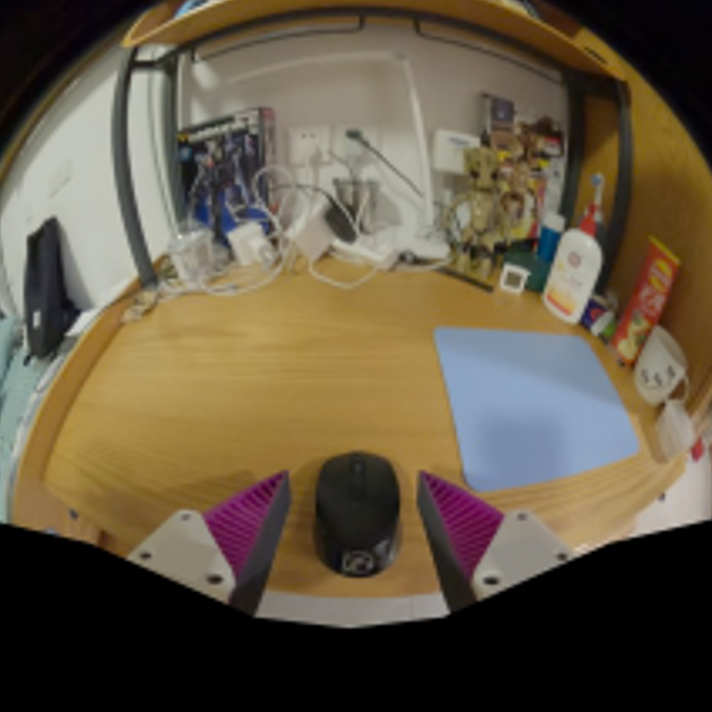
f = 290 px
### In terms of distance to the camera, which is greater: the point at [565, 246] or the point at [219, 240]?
the point at [219, 240]

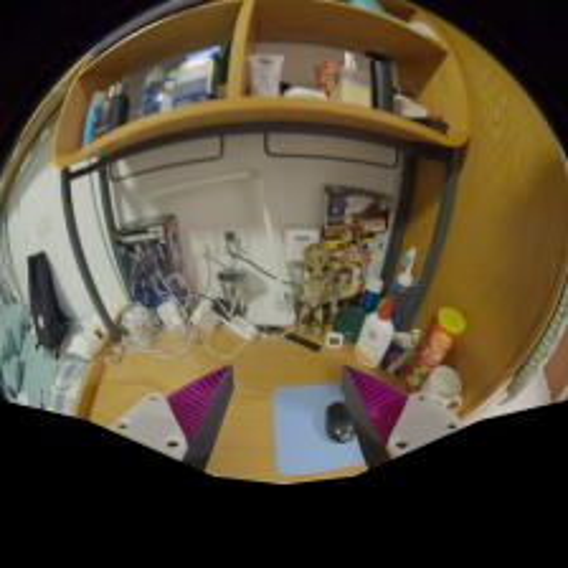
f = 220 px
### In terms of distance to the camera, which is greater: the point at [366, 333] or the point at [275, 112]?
the point at [366, 333]

